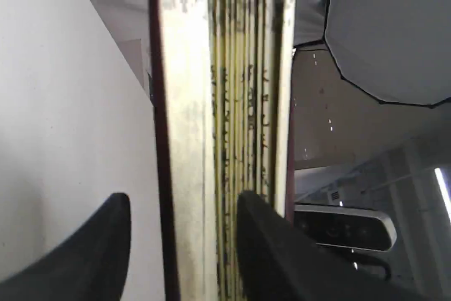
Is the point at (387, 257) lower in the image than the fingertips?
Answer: yes
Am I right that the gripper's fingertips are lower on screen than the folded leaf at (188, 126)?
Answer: yes
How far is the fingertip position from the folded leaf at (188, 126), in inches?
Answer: roughly 1.3 in
